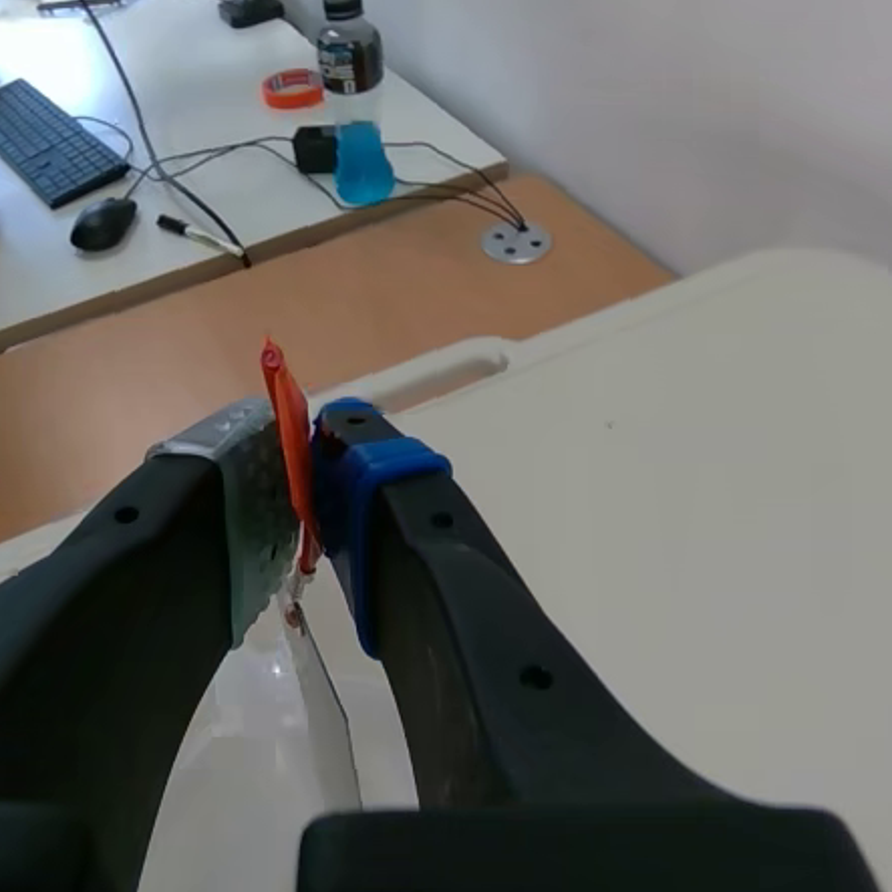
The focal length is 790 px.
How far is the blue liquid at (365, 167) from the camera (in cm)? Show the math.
Physical size ≈ 9.0 cm
Opposite edges: (365, 123), (365, 204)
Size in the image = 204 - 123 = 81 px
Distance from the camera = focal length · physical size / size in the image = 790 · 9.0 / 81 = 87.8 cm
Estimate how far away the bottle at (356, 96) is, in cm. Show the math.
Physical size ≈ 5.5 cm
Opposite edges: (328, 100), (378, 94)
Size in the image = √((378 - 328)² + (100 - 94)²) = 50 px
Distance from the camera = focal length · physical size / size in the image = 790 · 5.5 / 50 = 86.9 cm
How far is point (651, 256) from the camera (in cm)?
82.8
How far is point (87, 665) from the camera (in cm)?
7.4
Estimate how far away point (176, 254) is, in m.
0.886
